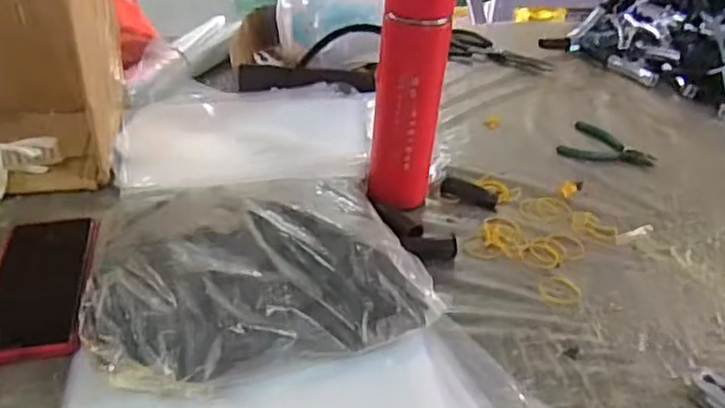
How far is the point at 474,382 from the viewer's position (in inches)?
19.05

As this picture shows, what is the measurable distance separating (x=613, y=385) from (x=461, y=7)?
7.262 ft

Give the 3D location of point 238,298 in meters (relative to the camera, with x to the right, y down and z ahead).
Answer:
(-0.091, 0.069, 0.464)

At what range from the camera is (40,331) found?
0.49 metres

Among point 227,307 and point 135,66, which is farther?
point 135,66

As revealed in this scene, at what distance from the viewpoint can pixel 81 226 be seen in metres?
0.60

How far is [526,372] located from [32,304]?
40.2cm

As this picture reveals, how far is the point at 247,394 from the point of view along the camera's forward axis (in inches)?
17.70

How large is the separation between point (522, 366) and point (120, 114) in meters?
0.53

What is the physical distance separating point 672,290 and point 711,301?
1.36 inches

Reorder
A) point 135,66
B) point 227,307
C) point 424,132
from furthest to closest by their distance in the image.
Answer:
point 135,66
point 424,132
point 227,307

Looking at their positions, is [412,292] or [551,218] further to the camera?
[551,218]

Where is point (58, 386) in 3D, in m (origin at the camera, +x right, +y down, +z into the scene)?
(-0.225, 0.135, 0.467)

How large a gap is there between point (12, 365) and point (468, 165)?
0.52 m

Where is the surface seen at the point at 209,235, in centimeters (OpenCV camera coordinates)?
(-12.3, 2.5, 50.9)

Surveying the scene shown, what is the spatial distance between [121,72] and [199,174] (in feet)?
0.63

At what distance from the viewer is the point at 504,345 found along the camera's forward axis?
52.5cm

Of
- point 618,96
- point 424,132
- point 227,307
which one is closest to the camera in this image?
point 227,307

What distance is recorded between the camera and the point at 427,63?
0.59 metres

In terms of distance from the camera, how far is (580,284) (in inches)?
23.45

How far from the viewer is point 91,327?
0.46 m

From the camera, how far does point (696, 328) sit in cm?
56.1
